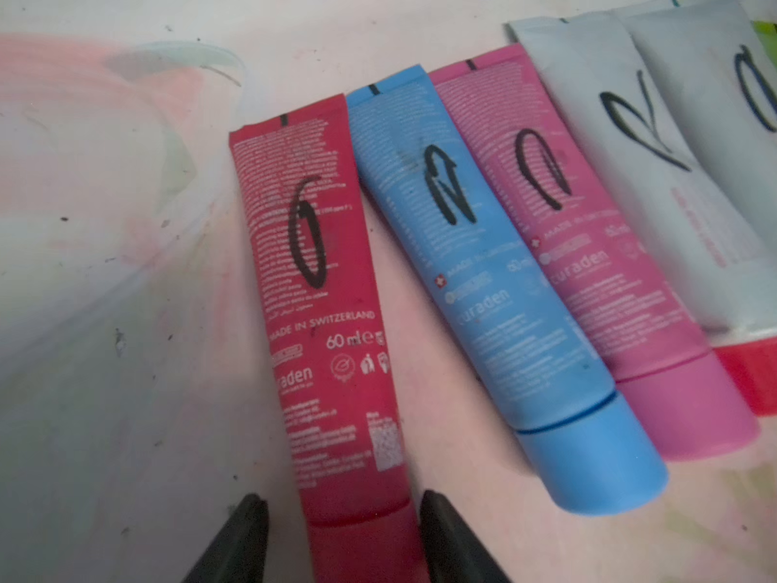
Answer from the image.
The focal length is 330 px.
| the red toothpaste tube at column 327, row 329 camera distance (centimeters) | 8.9 |
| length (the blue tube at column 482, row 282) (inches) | 5.8 |
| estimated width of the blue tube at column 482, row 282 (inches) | 1.2 |
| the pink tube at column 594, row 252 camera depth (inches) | 3.9 |
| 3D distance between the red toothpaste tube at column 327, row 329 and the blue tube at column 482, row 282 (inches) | 1.9 |
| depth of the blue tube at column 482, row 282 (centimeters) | 9.6 |
